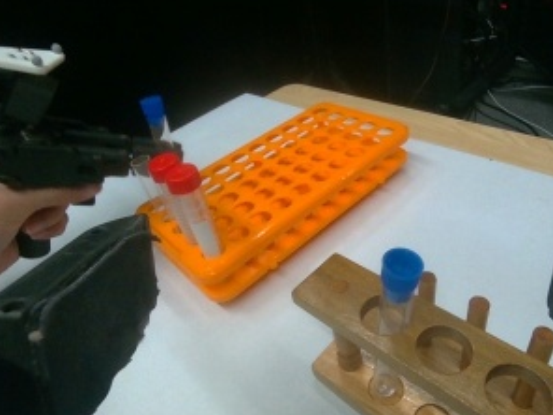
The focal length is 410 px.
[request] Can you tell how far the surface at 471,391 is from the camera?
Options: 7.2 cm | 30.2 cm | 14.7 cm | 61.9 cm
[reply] 14.7 cm
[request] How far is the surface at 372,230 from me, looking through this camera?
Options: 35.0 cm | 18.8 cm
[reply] 35.0 cm
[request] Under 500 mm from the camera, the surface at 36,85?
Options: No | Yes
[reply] Yes
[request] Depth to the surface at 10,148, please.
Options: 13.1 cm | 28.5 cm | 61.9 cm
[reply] 28.5 cm
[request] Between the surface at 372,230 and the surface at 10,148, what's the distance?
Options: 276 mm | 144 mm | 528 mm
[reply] 276 mm
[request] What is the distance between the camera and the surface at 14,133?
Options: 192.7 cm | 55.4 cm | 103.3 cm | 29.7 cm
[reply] 29.7 cm
